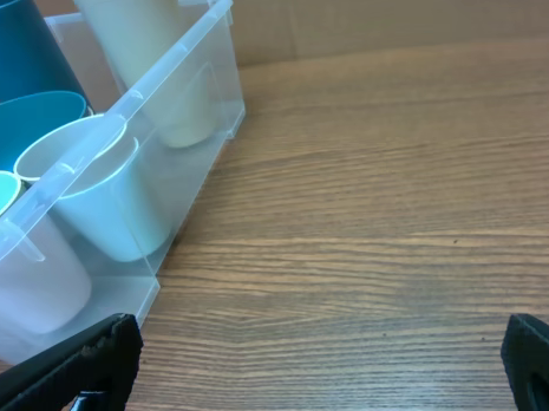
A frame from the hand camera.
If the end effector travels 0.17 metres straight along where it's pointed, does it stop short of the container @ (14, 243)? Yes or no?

no

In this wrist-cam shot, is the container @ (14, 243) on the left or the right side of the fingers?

left

